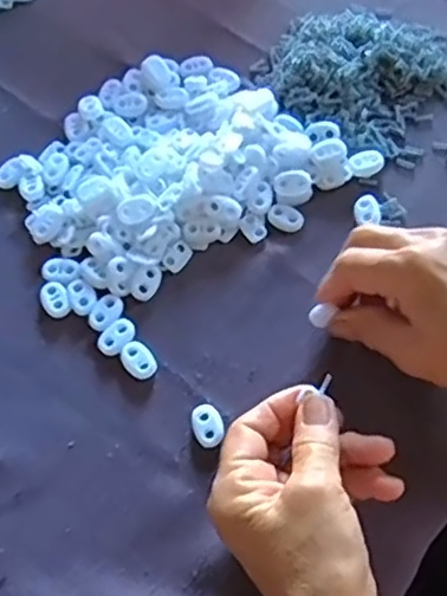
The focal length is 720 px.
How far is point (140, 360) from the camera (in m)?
0.389
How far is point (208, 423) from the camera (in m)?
0.376
